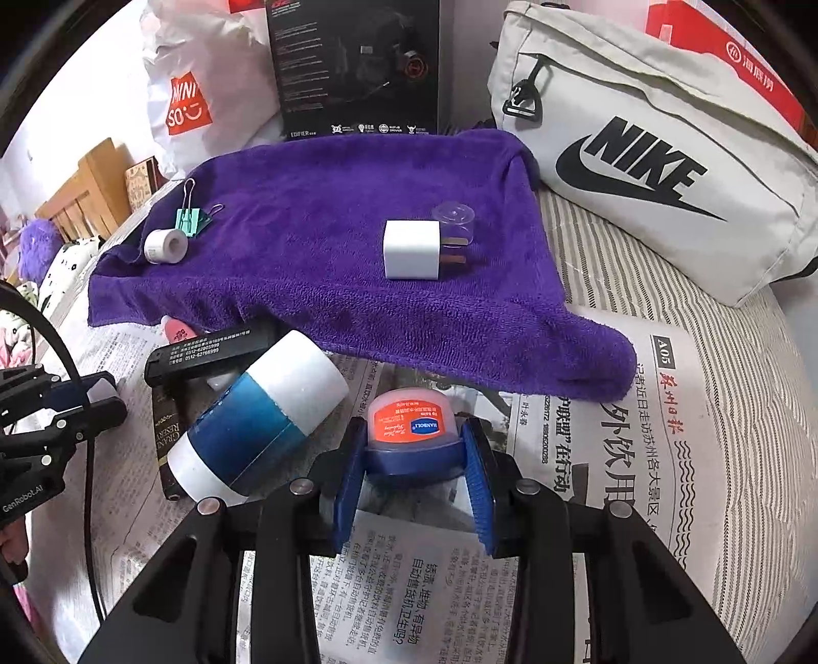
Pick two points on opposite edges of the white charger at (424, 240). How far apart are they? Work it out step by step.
Physical size ≈ 3.2 cm
Edges: (424, 219), (424, 279)
Size in the image = 279 - 219 = 60 px
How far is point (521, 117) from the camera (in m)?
0.199
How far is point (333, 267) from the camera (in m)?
0.179
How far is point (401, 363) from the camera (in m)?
0.142
